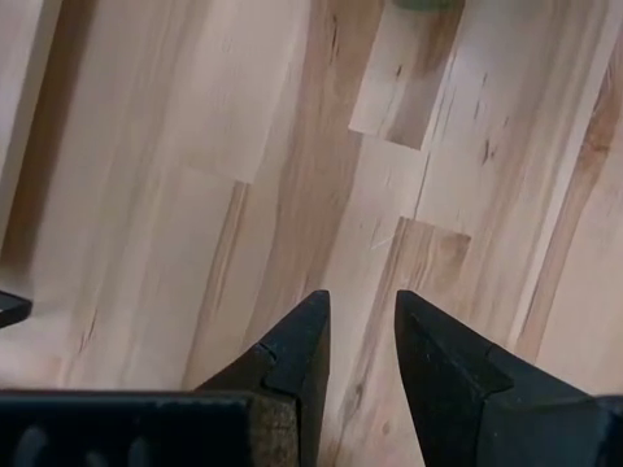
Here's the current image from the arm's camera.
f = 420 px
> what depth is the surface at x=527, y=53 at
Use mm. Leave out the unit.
235
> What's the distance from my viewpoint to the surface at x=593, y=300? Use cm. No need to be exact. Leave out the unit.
24
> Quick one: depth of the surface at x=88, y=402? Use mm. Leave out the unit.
35
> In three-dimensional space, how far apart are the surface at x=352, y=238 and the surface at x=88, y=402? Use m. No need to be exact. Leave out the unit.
0.22
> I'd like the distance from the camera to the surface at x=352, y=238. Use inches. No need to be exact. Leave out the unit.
10
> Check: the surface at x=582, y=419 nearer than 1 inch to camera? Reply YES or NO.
NO.
